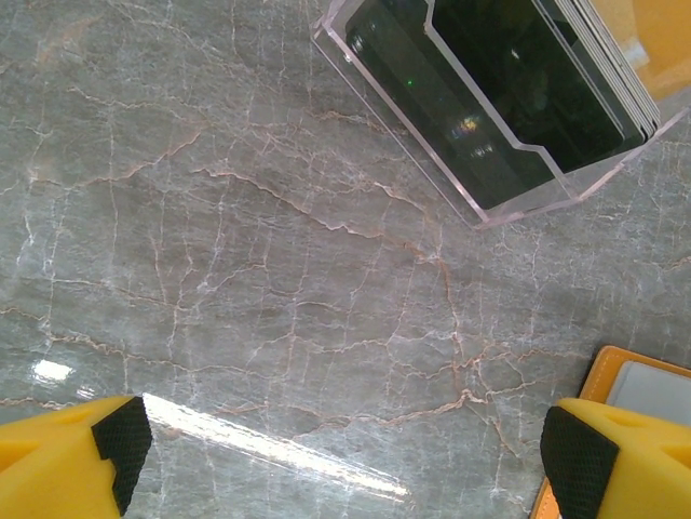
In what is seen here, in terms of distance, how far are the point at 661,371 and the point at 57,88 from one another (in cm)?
28.2

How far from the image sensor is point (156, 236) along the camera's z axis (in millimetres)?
158

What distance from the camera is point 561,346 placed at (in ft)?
0.66

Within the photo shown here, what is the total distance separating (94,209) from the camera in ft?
0.50

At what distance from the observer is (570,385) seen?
20.4cm

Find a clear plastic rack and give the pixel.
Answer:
(486, 119)

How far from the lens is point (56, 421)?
3.05 inches

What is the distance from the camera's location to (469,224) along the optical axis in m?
0.18

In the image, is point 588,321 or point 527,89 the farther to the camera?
point 588,321

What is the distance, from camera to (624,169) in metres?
0.19

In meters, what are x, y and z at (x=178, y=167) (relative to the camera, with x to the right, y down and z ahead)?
(-0.060, -0.035, 0.156)

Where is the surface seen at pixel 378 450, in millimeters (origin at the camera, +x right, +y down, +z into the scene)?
(17, 84, 188)

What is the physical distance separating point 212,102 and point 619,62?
5.12 inches

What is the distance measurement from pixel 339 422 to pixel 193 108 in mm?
139

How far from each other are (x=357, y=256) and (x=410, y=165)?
0.04 meters

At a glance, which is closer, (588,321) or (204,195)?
(204,195)

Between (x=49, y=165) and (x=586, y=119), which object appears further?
(x=49, y=165)

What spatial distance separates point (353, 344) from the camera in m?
0.18
